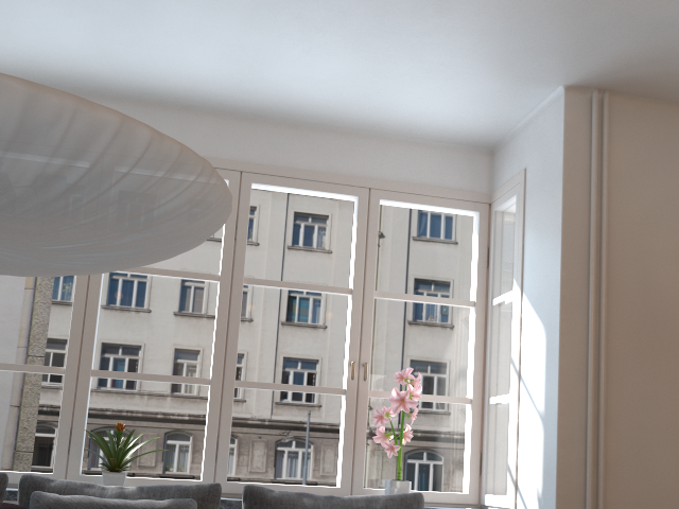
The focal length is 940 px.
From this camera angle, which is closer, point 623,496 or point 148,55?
point 623,496

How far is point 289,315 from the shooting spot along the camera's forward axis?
5898 cm

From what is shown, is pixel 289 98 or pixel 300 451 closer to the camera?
pixel 289 98

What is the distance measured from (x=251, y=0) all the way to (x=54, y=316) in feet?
193

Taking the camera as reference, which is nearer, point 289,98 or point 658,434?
point 658,434

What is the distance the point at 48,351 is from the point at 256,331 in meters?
12.8

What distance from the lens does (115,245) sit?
7.59ft

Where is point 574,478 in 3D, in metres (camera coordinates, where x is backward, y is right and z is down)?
(-3.98, 1.02, 0.98)

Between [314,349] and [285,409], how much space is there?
410 cm

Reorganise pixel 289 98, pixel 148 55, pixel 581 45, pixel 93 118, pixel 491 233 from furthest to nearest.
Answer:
pixel 491 233
pixel 289 98
pixel 148 55
pixel 581 45
pixel 93 118

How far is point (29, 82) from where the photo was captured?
1812 mm

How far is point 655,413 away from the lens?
4124 mm

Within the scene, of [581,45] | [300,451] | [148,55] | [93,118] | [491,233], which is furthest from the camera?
[300,451]

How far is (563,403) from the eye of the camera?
4.05 meters

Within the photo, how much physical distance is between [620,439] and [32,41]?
318 cm

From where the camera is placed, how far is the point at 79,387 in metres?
4.58

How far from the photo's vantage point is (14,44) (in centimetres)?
442

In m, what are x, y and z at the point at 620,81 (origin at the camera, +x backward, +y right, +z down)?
(-4.27, 1.29, -0.80)

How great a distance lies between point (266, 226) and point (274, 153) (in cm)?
5550

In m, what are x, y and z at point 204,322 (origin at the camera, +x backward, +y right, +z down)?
(-59.34, -8.43, 4.31)

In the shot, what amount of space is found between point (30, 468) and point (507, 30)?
189 feet

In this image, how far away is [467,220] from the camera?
56435 millimetres

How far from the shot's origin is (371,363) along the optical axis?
55343 millimetres
